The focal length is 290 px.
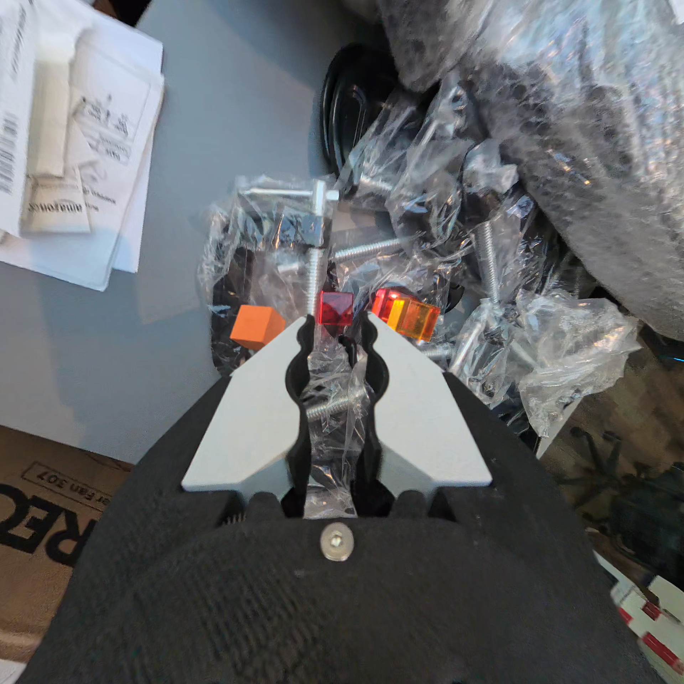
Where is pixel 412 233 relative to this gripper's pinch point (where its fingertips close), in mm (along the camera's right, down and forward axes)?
(54, -68, 62)

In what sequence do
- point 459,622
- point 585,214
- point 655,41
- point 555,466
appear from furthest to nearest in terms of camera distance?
1. point 555,466
2. point 585,214
3. point 655,41
4. point 459,622

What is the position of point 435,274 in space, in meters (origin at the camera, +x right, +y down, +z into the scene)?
(0.084, -0.060, 0.255)

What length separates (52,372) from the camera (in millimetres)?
198

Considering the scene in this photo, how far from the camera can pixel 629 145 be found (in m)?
0.170

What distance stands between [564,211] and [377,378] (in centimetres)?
22.1

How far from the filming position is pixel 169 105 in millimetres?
184

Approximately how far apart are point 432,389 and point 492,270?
203 millimetres

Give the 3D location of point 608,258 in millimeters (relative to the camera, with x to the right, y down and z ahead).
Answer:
(211, -66, 227)

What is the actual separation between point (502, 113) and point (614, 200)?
97mm

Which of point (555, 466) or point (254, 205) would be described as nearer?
point (254, 205)

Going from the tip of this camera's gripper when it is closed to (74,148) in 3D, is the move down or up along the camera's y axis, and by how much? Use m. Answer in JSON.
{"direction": "up", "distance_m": 0.100}

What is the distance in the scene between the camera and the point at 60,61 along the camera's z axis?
151mm

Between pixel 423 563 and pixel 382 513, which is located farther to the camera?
pixel 382 513

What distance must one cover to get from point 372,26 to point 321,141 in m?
0.091

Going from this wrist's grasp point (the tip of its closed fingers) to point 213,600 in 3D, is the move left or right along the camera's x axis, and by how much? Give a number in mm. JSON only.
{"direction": "left", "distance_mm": 18}

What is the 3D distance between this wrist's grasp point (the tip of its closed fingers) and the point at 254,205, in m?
0.108

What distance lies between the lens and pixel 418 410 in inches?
3.19

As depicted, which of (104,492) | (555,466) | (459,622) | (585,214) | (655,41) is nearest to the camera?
(459,622)

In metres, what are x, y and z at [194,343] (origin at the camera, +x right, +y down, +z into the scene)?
(-0.114, 0.002, 0.223)

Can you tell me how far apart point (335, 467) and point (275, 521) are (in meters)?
0.182

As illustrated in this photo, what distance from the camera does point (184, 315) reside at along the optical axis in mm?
216

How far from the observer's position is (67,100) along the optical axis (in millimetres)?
157

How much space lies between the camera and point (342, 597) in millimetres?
44

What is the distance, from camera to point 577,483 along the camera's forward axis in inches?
79.56

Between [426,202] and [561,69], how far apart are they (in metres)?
0.091
